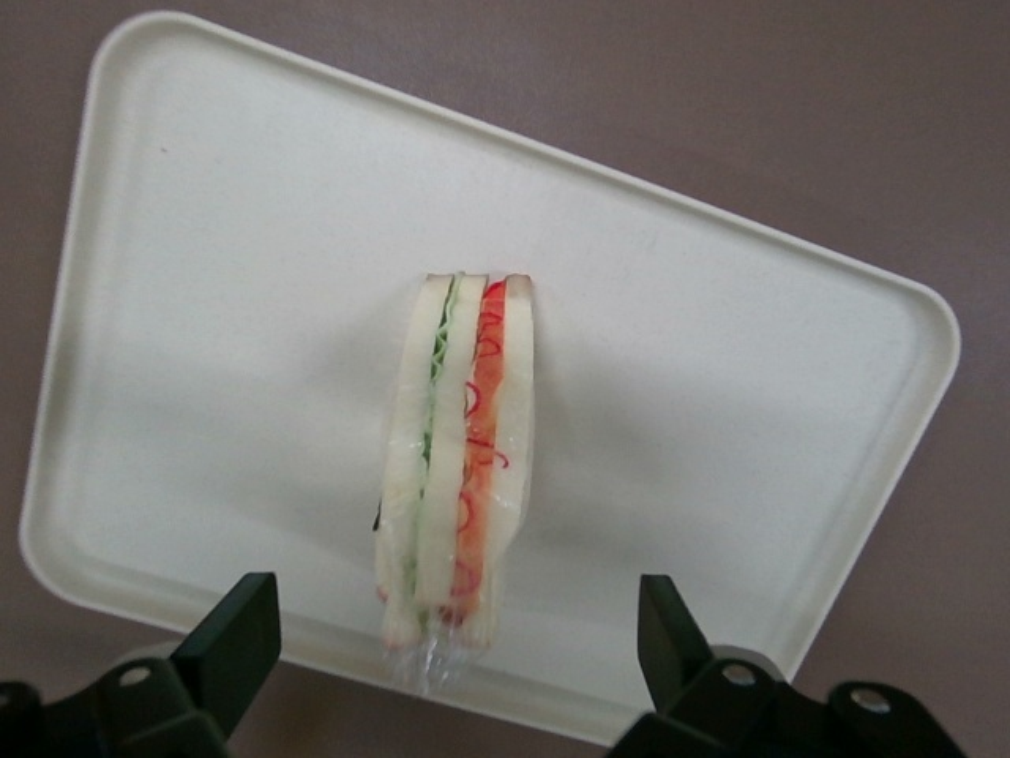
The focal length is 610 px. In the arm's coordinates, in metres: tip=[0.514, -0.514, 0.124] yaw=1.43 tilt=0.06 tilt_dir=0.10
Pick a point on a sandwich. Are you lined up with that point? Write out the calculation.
Sandwich: pixel (455, 476)
Going straight down, the gripper lands at: (470, 514)
Offset right in the image ≈ -0.005 m
Offset up in the image ≈ 0.012 m
Image right, in the arm's axes = (cos(yaw), sin(yaw)) = (cos(1.43), sin(1.43)) = (0.140, 0.990)
Image up, in the arm's axes = (-sin(yaw), cos(yaw)) = (-0.990, 0.140)
Move = offset right × image right + offset up × image up = -0.005 × (0.140, 0.990) + 0.012 × (-0.990, 0.140) = (-0.013, -0.003) m
Goal = tip + move = (0.514, -0.514) + (-0.013, -0.003) = (0.501, -0.517) m
Distance to move = √((-0.013)² + (-0.003)²) = 0.013 m
Lined up (within 0.02 m)? 0.013 < 0.02, so yes
